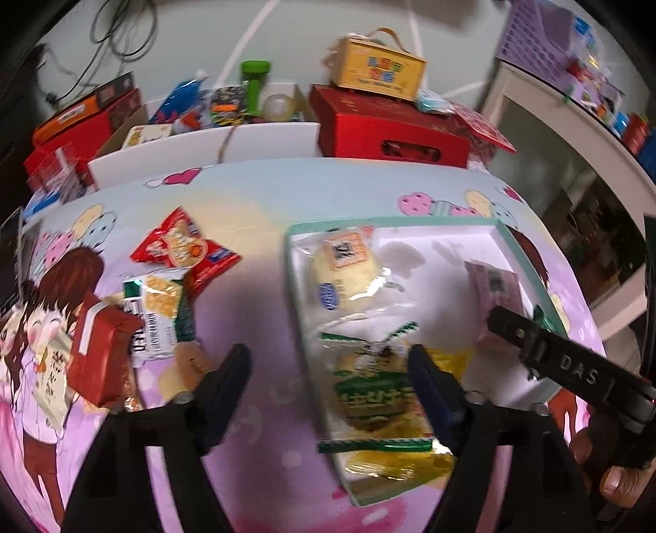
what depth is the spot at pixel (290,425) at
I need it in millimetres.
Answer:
About 156 mm
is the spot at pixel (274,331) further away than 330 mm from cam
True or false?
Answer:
False
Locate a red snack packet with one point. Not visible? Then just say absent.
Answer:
(185,250)
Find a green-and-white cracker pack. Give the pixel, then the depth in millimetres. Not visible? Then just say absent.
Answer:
(158,314), 152 mm
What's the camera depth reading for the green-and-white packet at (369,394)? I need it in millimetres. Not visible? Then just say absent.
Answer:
About 136 mm
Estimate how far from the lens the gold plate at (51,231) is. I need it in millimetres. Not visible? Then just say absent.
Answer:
absent
